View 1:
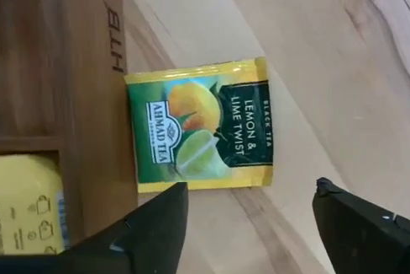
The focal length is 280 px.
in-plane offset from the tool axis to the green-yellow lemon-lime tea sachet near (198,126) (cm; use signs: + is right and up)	-2.8, 1.5
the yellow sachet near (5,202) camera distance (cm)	9.8
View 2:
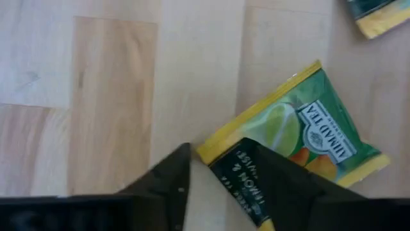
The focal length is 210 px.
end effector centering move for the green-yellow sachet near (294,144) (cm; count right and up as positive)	3.5, 0.6
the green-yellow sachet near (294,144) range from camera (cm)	10.6
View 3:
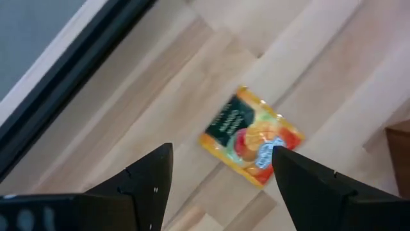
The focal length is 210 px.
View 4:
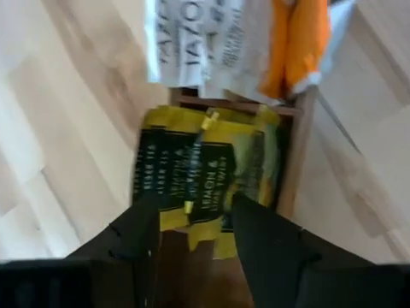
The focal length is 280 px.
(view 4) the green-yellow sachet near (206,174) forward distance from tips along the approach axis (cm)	2.2
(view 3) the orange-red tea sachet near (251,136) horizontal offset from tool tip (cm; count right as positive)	3.1
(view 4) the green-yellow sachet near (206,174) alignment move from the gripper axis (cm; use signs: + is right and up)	0.5, 0.3
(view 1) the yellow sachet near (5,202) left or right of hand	left
